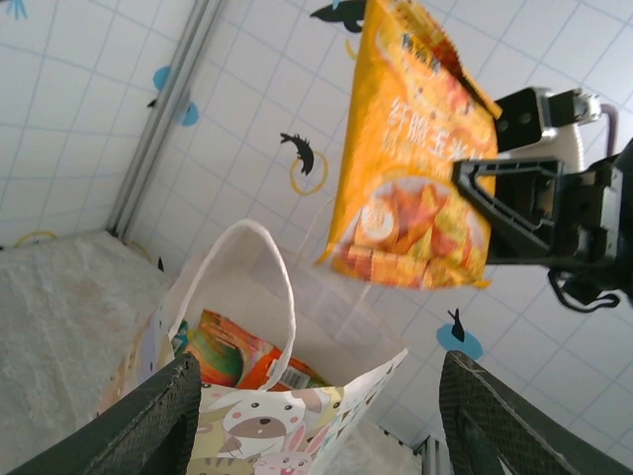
Do I correct left or right to get aligned with the yellow packet at pixel x=406, y=230? Answer in JSON.
=> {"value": "right"}
If we only count the gripper's forward direction, how far is the yellow packet at pixel x=406, y=230 from the fingertips, in centimetres? Answer in JSON.
=> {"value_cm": 10.8}
